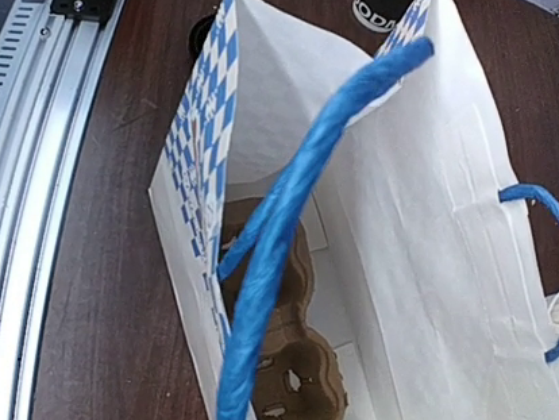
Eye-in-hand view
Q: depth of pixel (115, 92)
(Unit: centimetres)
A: Approximately 42.5 cm.
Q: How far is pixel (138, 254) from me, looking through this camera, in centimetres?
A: Approximately 39.3 cm.
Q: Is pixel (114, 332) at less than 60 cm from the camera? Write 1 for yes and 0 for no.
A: 1
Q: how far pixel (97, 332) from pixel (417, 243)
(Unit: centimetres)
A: Approximately 27.5 cm.
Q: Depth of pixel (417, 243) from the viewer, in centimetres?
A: Approximately 25.9 cm.
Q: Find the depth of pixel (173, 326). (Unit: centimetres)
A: Approximately 38.5 cm.
